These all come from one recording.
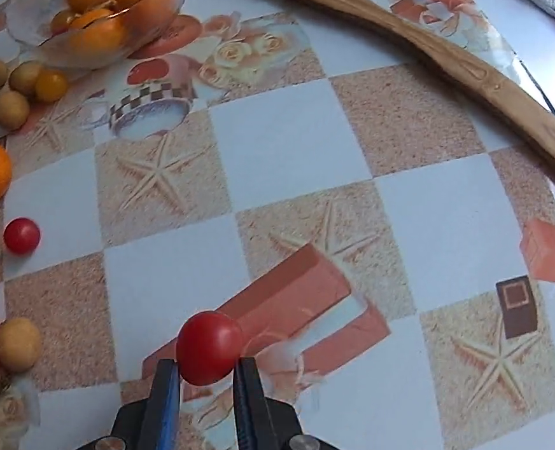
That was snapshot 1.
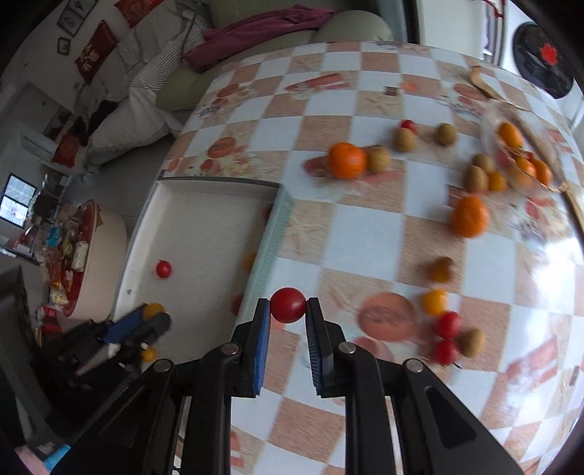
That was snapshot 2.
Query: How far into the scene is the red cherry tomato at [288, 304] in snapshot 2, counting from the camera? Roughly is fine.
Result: 12 centimetres.
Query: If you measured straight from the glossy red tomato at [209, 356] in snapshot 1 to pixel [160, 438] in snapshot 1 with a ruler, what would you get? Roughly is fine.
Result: 4 centimetres.
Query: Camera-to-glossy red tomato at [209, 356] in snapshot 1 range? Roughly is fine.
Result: 11 centimetres.
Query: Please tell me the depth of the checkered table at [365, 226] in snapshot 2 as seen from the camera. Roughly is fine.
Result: 19 centimetres.
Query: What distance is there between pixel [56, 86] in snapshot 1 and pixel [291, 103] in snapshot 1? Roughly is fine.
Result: 14 centimetres.
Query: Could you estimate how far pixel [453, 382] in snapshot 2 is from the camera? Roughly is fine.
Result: 13 centimetres.
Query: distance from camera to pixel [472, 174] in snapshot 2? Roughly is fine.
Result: 15 centimetres.
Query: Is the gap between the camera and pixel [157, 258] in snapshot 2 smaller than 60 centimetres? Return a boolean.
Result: True
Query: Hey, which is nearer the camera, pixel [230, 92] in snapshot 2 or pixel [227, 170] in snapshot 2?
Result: Pixel [227, 170] in snapshot 2.
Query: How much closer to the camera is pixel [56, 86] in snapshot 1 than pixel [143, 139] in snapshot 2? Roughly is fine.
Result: 93 centimetres.
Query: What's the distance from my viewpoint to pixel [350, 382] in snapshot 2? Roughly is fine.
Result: 6 centimetres.
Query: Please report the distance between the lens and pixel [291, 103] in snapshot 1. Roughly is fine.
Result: 19 centimetres.
